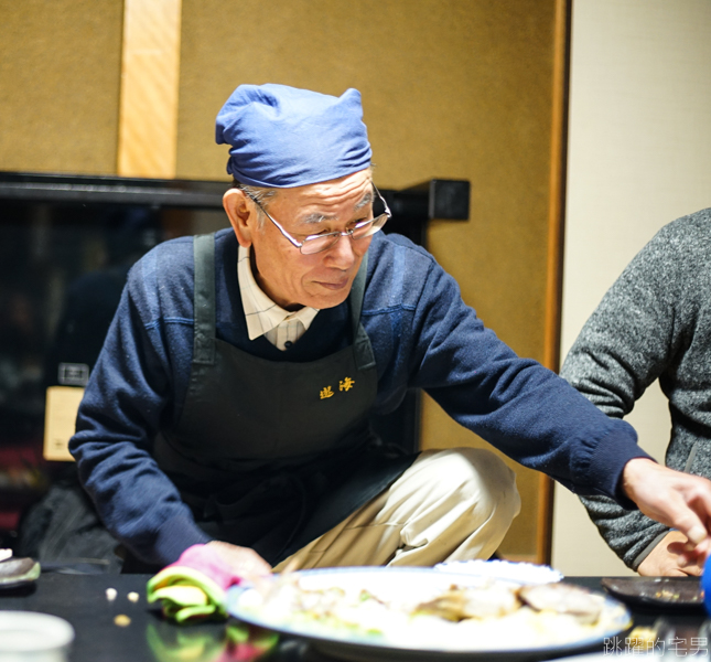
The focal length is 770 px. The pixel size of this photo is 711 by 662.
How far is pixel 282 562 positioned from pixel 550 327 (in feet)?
3.43

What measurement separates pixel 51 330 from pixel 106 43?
814 mm

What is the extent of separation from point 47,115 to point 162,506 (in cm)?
151

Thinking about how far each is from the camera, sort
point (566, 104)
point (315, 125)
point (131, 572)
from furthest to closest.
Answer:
point (566, 104), point (131, 572), point (315, 125)

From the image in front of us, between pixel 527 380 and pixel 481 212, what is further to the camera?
pixel 481 212

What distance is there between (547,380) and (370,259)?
388 mm

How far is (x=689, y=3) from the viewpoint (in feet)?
6.40

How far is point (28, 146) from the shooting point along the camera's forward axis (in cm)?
214

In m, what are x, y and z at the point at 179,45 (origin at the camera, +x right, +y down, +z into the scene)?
(-0.48, -0.78, 2.11)

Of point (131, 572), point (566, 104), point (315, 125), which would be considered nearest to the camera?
point (315, 125)

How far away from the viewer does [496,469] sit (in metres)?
1.36

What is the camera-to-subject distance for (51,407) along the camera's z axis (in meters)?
2.07

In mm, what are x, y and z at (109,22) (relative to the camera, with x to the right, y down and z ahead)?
(-686, -859, 2148)

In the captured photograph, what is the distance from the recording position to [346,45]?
222 centimetres

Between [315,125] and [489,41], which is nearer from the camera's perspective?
[315,125]

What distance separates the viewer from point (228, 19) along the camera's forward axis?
2.17 metres

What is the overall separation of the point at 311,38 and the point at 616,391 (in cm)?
139

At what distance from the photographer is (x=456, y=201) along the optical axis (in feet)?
6.44

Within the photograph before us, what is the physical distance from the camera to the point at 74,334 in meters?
2.09

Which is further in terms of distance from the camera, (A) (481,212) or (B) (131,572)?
(A) (481,212)

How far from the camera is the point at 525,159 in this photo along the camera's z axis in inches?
91.8

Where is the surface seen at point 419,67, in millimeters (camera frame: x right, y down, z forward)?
(188, -773, 2264)

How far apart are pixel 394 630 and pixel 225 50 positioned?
190 centimetres
